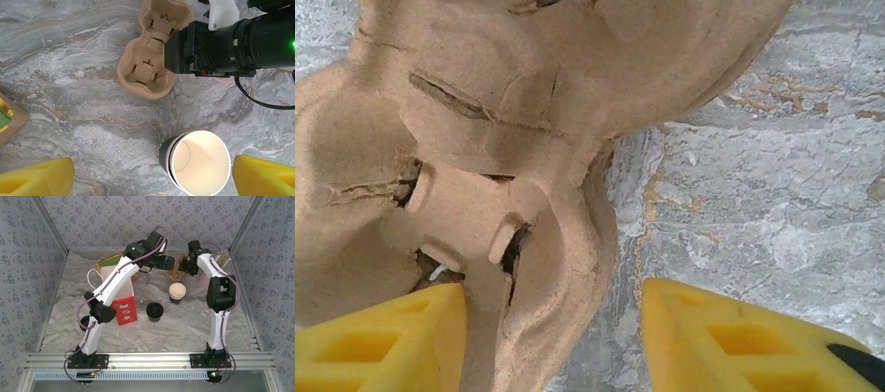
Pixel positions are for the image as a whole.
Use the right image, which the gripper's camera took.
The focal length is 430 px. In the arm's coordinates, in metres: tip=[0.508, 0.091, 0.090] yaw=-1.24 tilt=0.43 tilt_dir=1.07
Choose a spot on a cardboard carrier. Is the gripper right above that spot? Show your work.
Cardboard carrier: at (526, 97)
Going straight down, the gripper lands at: (567, 279)
Gap right in the image ~ -0.009 m
Gap up in the image ~ 0.045 m
Image right, in the arm's axes = (cos(yaw), sin(yaw)) = (cos(-1.24), sin(-1.24)) = (0.325, -0.946)
Image up, in the arm's axes = (-sin(yaw), cos(yaw)) = (0.946, 0.325)
Move = gap right * image right + gap up * image up = -0.009 * (0.325, -0.946) + 0.045 * (0.946, 0.325) = (0.040, 0.023) m
Target = tip + move = (0.508, 0.091) + (0.040, 0.023) = (0.548, 0.114) m
Length of the move = sqrt(0.040**2 + 0.023**2) = 0.046 m
Lined up (within 0.02 m)? 0.046 >= 0.02, so no
